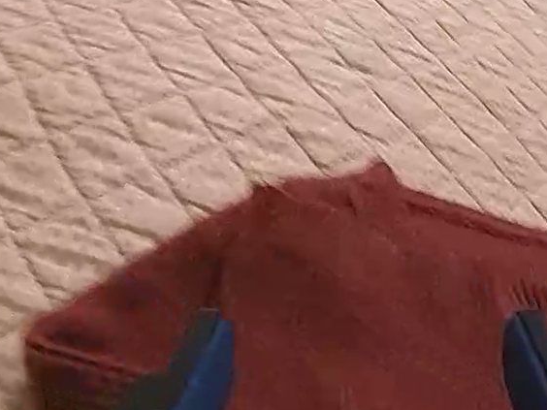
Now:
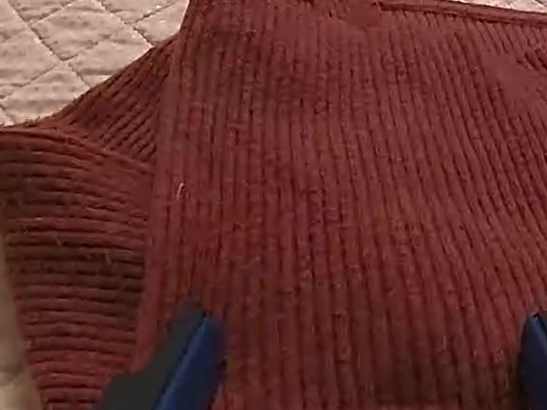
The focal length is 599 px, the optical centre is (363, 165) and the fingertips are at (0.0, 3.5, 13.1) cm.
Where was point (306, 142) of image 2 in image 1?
[344, 382]
